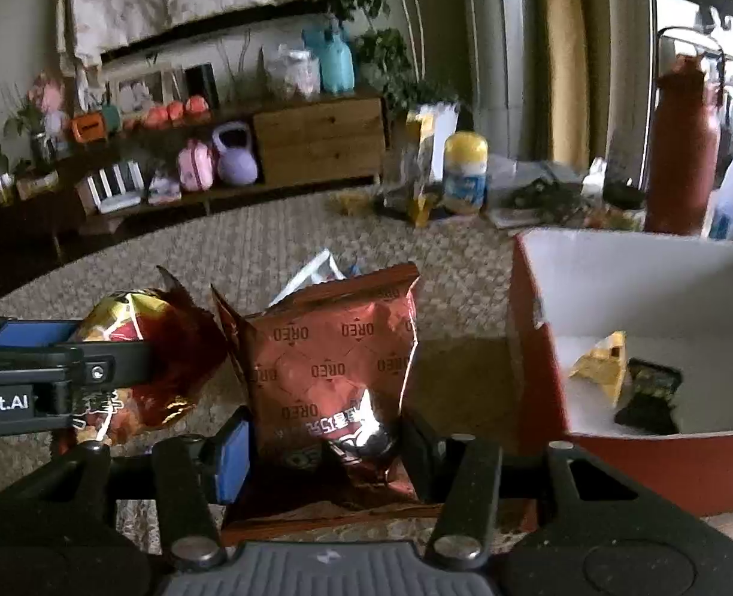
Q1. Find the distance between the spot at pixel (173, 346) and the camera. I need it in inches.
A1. 6.8 in.

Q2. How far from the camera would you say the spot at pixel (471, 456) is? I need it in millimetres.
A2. 87 mm.

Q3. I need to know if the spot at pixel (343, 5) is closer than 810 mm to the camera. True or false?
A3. False.

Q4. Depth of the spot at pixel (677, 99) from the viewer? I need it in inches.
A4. 16.8 in.

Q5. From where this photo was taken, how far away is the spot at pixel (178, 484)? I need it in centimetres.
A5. 7.0 cm.

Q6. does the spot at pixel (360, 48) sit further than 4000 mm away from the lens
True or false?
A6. False.

